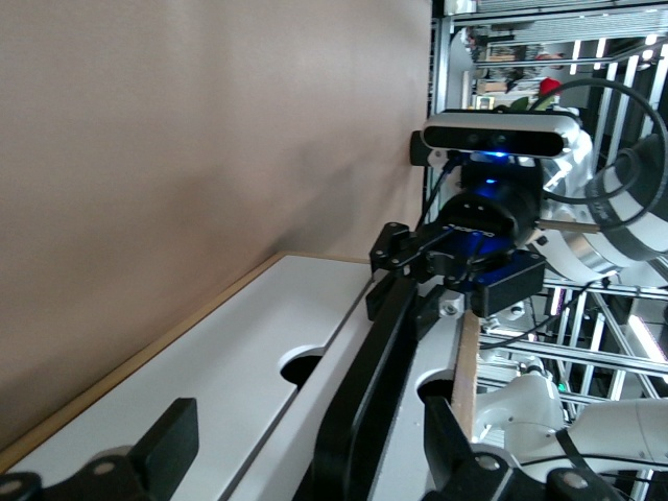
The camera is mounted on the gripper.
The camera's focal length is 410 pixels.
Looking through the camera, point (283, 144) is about 42.1 centimetres away.
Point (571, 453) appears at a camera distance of 69.9 centimetres.
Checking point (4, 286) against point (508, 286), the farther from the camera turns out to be point (508, 286).
